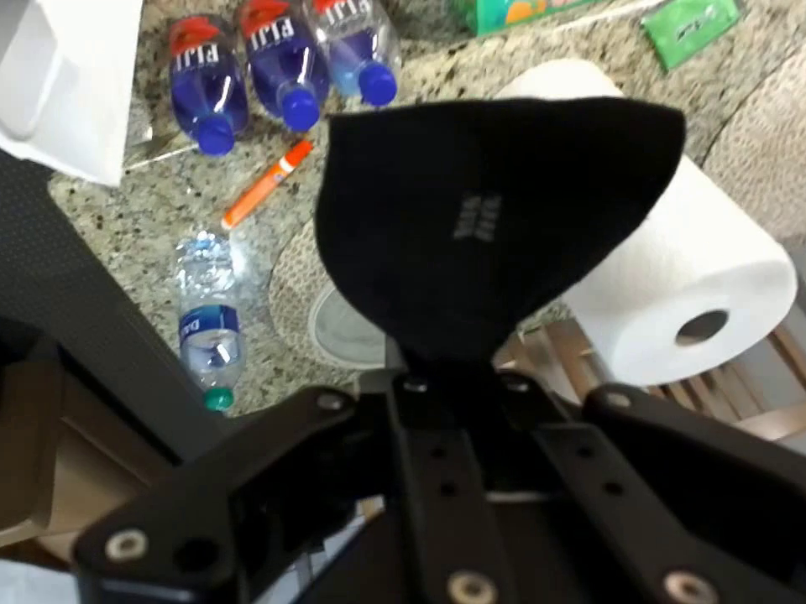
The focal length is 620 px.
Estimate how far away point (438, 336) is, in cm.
13.0
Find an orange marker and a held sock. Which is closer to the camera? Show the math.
Orange marker: at (266, 184), depth ≈ 59.6 cm
Held sock: at (489, 219), depth ≈ 11.4 cm
Compare the depths: 11.4 < 59.6
Closer: held sock
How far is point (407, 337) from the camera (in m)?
0.13
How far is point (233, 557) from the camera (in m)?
0.09
